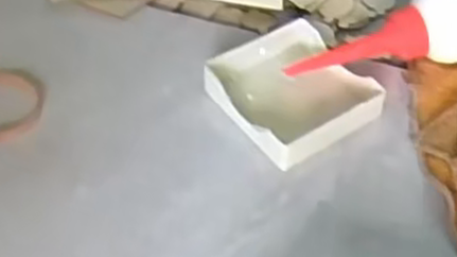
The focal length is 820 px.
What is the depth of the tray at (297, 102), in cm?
45.3
